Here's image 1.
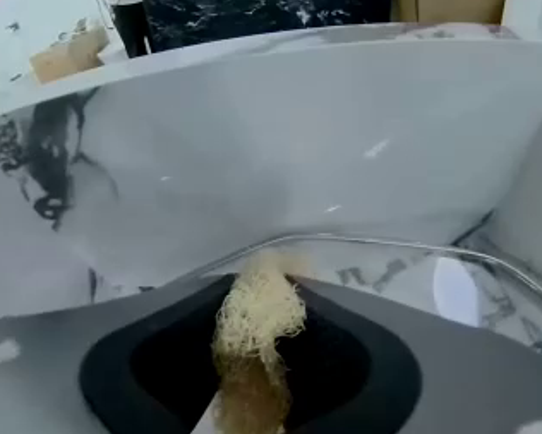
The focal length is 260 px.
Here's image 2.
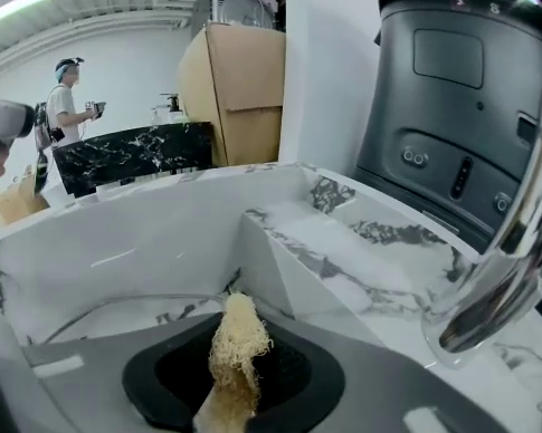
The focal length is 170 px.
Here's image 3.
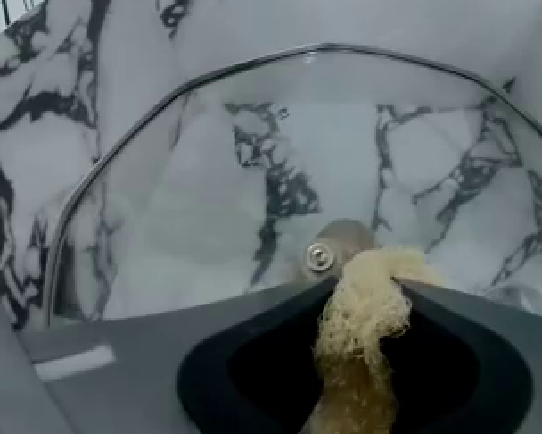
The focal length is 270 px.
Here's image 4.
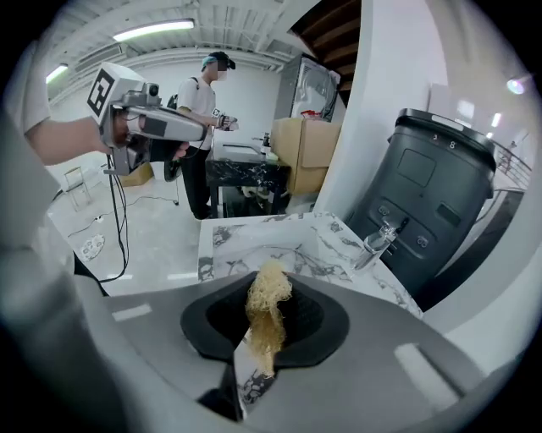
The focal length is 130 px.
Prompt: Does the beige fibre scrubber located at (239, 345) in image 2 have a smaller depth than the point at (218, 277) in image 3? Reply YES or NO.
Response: YES.

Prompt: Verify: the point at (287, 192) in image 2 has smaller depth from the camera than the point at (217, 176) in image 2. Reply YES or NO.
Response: NO.

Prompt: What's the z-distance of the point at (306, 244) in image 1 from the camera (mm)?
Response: 171 mm.

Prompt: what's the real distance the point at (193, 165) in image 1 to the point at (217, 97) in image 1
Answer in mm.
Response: 36 mm.

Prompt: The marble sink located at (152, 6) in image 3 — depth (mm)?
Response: 190 mm.

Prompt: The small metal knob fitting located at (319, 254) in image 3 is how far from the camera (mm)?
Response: 148 mm.

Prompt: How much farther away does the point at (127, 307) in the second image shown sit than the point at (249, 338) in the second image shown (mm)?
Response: 57 mm.

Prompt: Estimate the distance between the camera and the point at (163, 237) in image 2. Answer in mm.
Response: 132 mm.

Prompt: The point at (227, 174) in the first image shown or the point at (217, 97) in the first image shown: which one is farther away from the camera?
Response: The point at (227, 174) in the first image shown.

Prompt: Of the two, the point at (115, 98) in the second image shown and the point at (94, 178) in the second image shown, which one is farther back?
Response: The point at (115, 98) in the second image shown.

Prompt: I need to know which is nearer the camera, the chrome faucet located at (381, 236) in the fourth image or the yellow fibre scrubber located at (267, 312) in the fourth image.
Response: The yellow fibre scrubber.

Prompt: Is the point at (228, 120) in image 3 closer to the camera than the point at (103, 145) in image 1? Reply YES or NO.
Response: NO.

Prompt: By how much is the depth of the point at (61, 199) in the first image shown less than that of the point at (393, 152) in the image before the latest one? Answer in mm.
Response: 76 mm.

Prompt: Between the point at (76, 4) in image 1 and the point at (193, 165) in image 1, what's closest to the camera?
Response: The point at (193, 165) in image 1.

